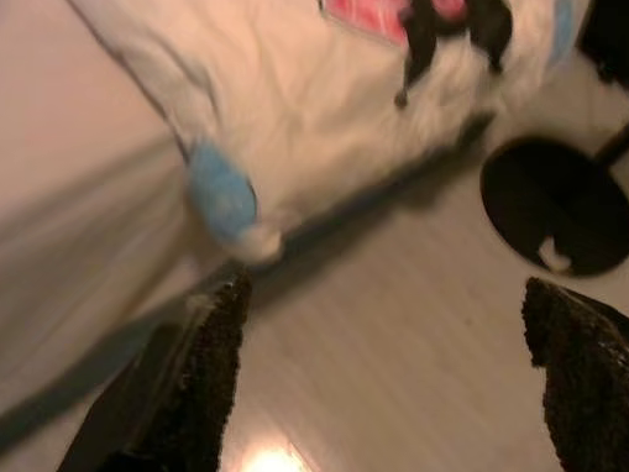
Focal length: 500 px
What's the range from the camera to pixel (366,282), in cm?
83.0 centimeters

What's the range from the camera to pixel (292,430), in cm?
71.8 centimeters

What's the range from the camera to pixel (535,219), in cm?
87.9 centimeters

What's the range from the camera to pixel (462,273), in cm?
83.7 centimeters

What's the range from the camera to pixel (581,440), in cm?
8.1 centimeters

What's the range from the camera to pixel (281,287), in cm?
82.6 centimeters

